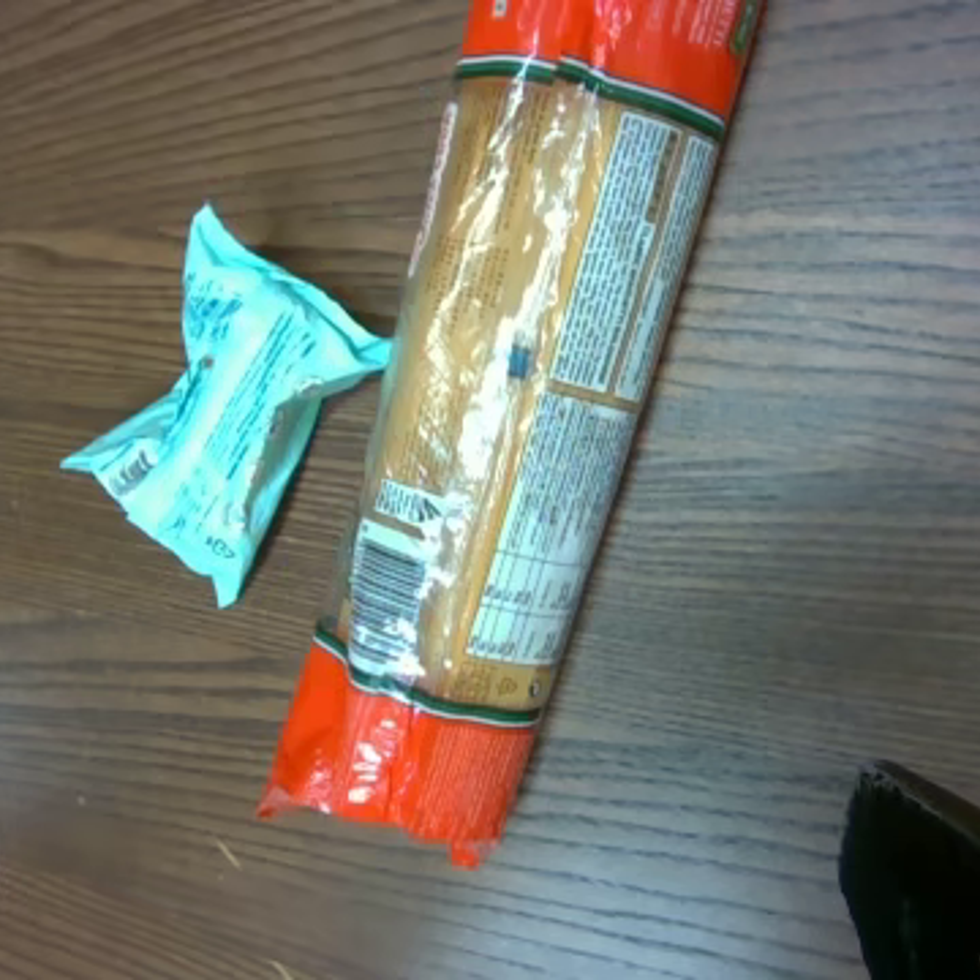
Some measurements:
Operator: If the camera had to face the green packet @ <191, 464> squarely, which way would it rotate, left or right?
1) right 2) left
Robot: 2) left
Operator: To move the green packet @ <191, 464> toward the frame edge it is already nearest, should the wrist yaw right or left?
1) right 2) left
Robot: 1) right
